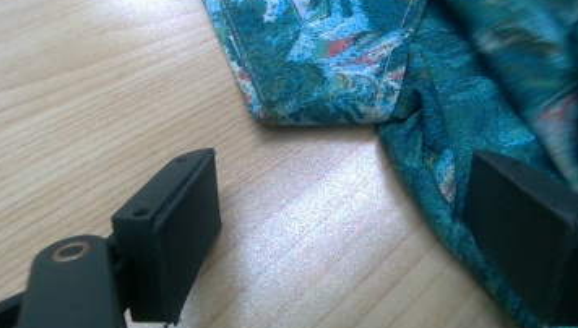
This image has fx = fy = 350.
Tell me the distance between the camera and the spot at (460, 33).
Answer:
About 12.0 cm.
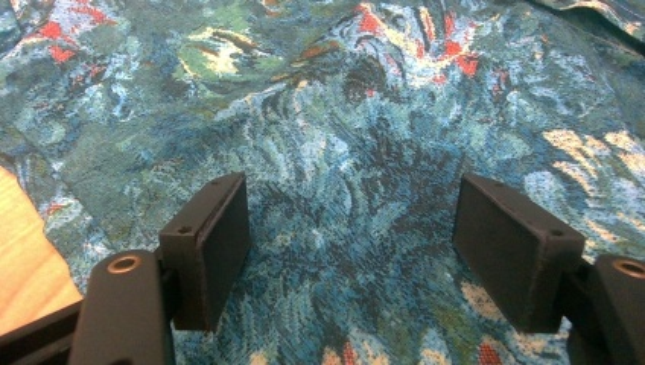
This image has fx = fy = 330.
Tell me the distance between the camera and the spot at (543, 50).
Answer:
About 13.6 cm.
